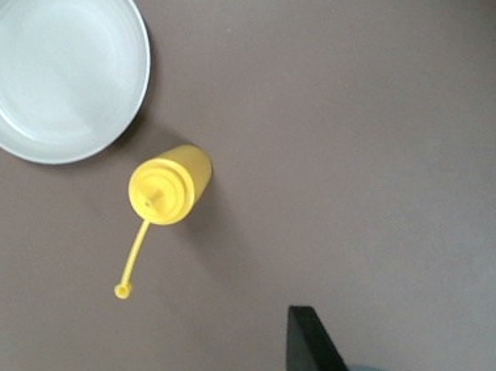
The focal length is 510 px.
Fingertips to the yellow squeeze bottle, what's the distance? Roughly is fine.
About 19 centimetres
